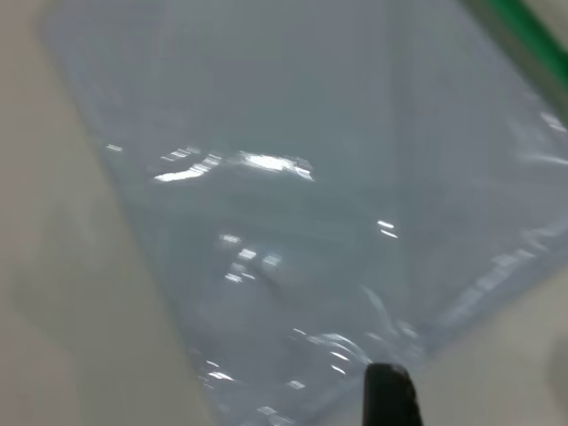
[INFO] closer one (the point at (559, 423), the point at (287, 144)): The point at (559, 423)
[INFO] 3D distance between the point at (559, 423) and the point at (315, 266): 12.7cm
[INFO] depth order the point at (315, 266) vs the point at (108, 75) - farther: The point at (108, 75)
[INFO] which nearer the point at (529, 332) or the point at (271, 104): The point at (529, 332)
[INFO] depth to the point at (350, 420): 30.8cm
